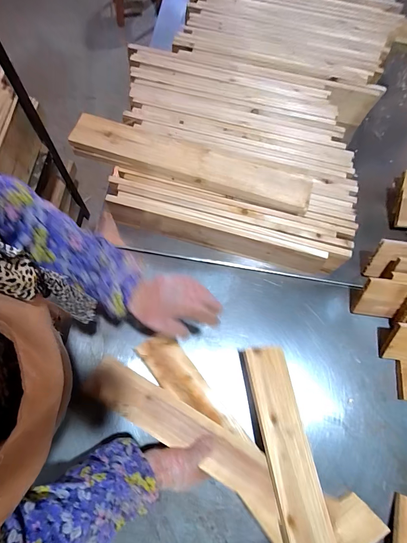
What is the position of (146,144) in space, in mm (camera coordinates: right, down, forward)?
(-126, -253, 626)

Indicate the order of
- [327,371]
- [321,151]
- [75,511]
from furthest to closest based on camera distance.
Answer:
1. [321,151]
2. [327,371]
3. [75,511]

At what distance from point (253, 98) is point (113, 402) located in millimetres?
729

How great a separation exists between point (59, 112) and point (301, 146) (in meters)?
1.37

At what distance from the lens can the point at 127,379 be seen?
1.537 feet

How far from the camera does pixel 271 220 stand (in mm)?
603

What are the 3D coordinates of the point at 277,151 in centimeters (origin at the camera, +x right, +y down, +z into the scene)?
(15.2, -24.3, 67.9)

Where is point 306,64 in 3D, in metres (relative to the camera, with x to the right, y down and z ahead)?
(0.230, -0.464, 0.782)

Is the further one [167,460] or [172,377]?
[172,377]

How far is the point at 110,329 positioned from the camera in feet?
1.84

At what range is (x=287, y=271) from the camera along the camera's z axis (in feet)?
2.12

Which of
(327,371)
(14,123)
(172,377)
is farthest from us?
(14,123)

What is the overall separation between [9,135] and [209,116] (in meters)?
0.72

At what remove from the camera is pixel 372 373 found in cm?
56.4

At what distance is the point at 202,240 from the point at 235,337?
0.739 feet

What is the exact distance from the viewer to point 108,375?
0.47m

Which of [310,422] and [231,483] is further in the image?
[310,422]

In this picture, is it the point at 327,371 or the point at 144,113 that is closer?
the point at 327,371

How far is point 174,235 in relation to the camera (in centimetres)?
65.1

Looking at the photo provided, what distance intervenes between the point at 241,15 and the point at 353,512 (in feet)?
3.66

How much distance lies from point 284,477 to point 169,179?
60.6cm

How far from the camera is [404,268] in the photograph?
1.958 feet

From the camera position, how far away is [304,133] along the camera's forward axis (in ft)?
2.31
